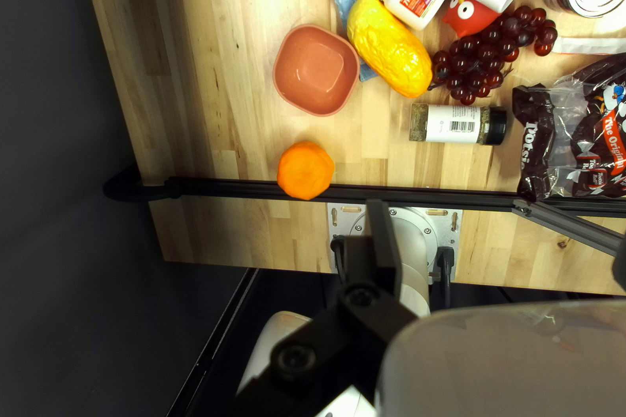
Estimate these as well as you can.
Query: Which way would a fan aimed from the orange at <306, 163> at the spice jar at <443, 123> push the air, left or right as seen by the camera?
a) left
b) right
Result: b
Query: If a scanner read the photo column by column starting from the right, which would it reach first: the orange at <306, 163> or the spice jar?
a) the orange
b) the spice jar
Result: b
